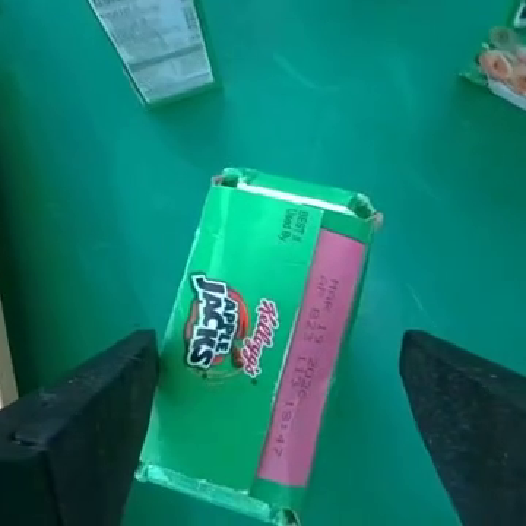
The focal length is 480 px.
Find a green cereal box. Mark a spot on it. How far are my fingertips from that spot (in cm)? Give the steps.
Where the fingertips would meet: at (281, 350), depth ≈ 11.0 cm
Green cereal box: at (265, 307), depth ≈ 10.4 cm
Ahead = object depth − fingertip depth = 10.4 − 11.0 = -0.6 cm
Right of the fingertips ≈ -0.4 cm
Down from the fingertips ≈ -1.0 cm
Distance = √(ahead² + right² + down²) = √((-0.6)² + (-0.4)² + (-1.0)²) = 1.2 cm
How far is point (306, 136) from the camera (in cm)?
23.5
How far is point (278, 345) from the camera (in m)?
0.103
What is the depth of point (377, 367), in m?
0.216
